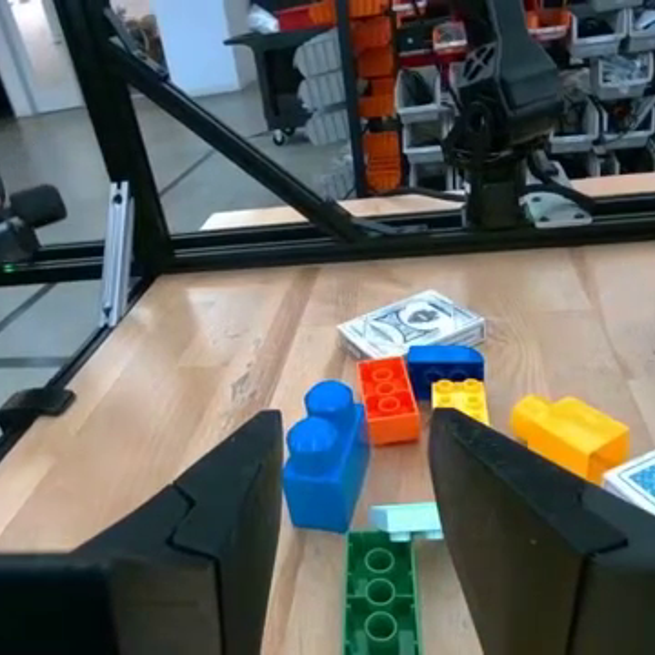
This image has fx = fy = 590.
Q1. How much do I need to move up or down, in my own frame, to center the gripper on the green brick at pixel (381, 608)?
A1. I'd say 0.142 m down.

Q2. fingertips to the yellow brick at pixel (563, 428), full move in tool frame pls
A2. The fingertips will meet the yellow brick at pixel (563, 428) after a gripper-frame move of 0.128 m to the right, 0.100 m down and 0.175 m forward.

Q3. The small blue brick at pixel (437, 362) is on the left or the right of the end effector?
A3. That's right.

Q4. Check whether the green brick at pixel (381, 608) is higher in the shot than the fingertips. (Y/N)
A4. N.

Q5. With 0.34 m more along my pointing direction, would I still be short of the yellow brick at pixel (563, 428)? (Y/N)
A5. N

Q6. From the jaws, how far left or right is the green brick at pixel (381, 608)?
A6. 0.024 m to the right.

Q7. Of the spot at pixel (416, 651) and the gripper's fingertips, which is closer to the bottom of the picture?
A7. The spot at pixel (416, 651) is nearer the bottom of the picture than the gripper's fingertips.

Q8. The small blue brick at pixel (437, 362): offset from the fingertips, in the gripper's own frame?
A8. Shift 0.078 m to the right, 0.096 m down and 0.250 m forward.

